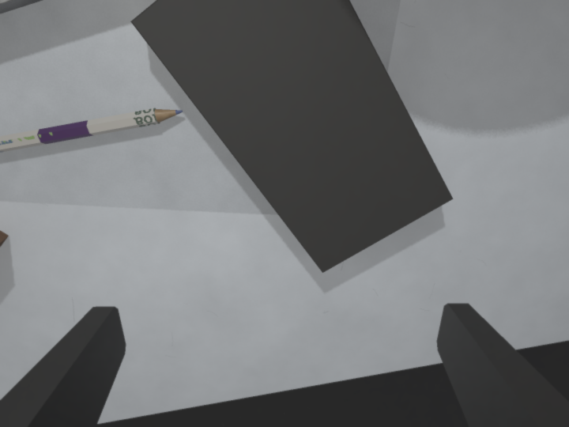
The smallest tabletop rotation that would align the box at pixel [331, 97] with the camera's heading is 29°.
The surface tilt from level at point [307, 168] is 0°.
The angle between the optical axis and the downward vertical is 26°.
